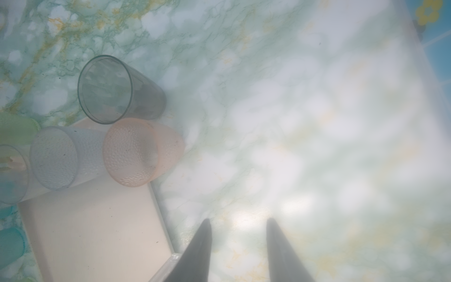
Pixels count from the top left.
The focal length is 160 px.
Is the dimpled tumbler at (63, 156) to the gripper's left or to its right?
left
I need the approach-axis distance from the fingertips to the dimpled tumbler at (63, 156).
98 millimetres
